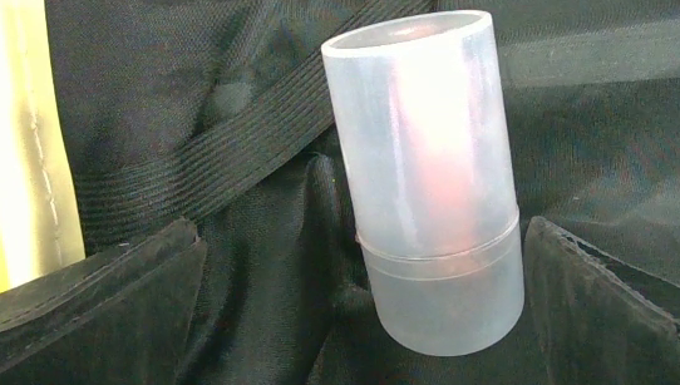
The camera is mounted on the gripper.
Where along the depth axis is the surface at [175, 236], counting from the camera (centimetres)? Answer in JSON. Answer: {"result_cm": 13.3}
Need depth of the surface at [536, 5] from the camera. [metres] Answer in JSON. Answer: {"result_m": 0.179}
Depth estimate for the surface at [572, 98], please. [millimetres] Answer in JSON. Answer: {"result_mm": 177}
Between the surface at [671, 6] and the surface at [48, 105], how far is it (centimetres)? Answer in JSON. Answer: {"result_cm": 18.7}
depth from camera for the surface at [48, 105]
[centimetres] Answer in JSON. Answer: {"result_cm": 13.6}
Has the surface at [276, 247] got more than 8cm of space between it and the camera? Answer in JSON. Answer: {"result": true}
